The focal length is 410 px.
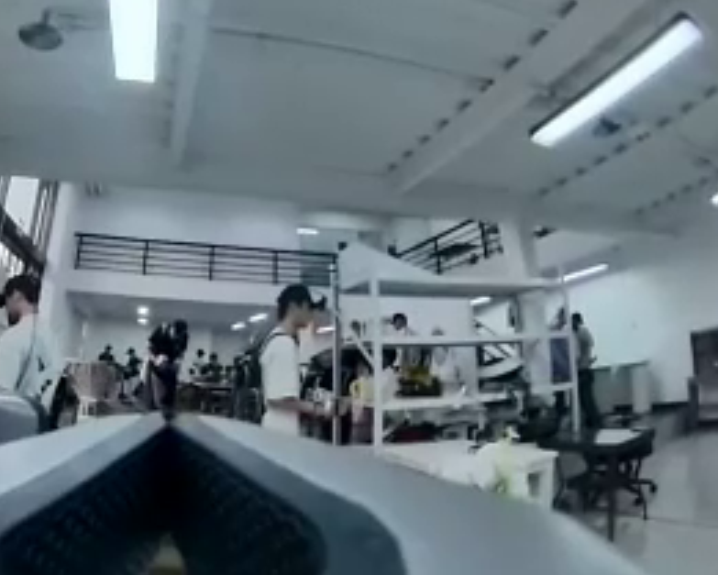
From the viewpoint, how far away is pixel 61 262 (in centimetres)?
396.7

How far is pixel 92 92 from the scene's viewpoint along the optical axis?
81.55 inches

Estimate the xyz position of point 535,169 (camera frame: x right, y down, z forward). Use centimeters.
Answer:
(176.3, -107.0, 417.7)

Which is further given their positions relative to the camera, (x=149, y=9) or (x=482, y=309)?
(x=482, y=309)

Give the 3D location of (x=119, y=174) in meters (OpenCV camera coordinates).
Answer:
(-1.793, -0.849, 2.726)

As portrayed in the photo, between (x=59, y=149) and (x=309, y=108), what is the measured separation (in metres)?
2.011

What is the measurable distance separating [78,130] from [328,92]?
191.6 cm

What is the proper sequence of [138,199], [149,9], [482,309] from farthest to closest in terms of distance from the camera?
[482,309], [138,199], [149,9]

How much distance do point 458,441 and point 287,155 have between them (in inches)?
98.48

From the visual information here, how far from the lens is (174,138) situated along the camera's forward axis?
2495 millimetres

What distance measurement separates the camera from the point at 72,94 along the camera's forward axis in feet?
6.740

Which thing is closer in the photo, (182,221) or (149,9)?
(149,9)

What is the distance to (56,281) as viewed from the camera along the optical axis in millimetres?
4017

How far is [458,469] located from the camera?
218.9 cm

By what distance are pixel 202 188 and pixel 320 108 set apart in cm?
114.6

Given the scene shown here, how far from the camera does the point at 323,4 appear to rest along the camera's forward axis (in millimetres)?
1832

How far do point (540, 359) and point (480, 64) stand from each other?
2.838 m

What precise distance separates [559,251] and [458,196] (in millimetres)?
2268

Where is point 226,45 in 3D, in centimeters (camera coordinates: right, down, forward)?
(-64.5, -134.1, 197.6)

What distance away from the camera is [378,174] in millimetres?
3868

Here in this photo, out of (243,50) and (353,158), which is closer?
(243,50)

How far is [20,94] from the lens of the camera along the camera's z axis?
1.893 metres

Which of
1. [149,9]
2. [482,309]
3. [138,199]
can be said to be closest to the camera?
[149,9]
